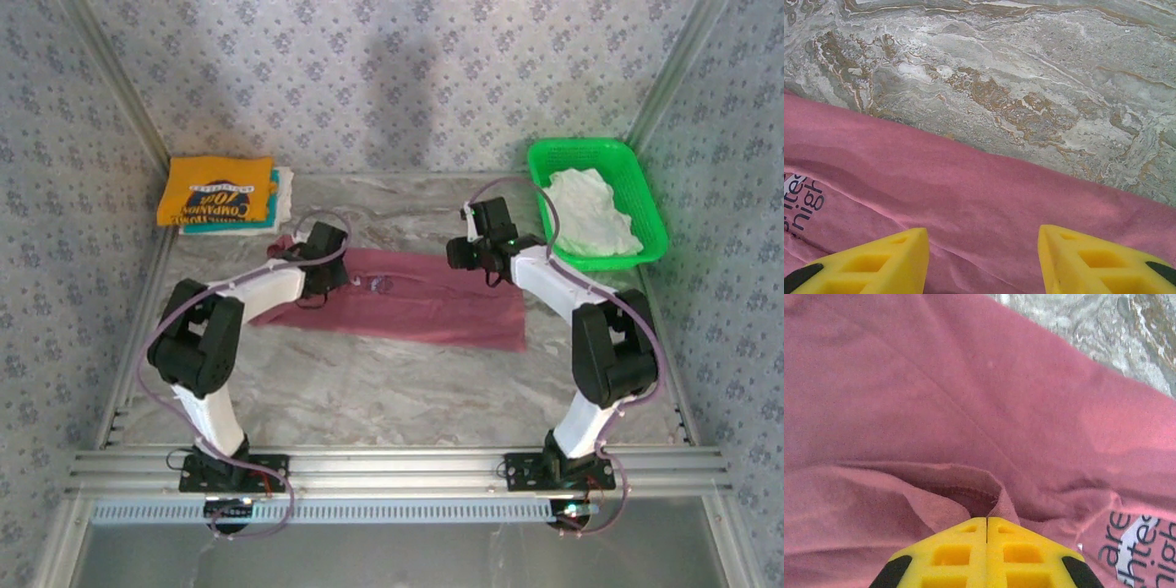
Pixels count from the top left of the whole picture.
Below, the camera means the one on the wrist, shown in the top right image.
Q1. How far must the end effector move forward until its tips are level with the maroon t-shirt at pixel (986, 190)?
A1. About 0.094 metres

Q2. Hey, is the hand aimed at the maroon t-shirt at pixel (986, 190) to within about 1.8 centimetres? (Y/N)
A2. N

